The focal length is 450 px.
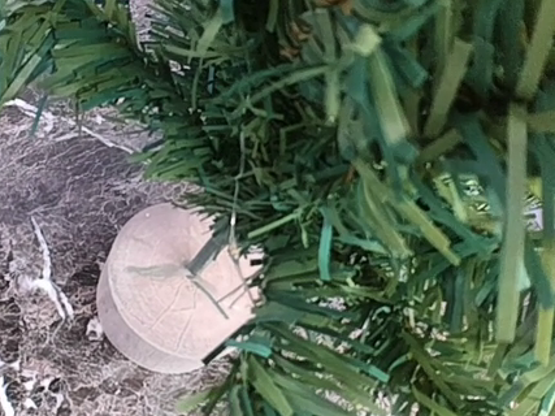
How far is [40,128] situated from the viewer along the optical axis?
0.952ft

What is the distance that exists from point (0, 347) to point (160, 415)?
102 mm

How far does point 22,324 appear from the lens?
0.224 meters

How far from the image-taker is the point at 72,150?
0.296 m

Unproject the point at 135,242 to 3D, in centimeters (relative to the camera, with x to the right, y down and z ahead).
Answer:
(-7.8, 1.9, 23.6)

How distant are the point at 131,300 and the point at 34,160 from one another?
5.36 inches

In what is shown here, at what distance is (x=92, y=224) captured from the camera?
0.278m

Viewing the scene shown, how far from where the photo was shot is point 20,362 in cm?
21.3

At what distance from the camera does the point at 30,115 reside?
291 millimetres

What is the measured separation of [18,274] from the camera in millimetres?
236

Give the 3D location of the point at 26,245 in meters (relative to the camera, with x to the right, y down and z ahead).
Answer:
(-0.156, 0.023, 0.247)

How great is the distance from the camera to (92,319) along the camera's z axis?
9.74 inches

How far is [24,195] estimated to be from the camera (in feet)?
0.856

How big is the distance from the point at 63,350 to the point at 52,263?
55 millimetres

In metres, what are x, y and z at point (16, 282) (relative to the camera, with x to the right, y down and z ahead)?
(-0.156, 0.045, 0.233)

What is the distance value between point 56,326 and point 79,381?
0.115ft
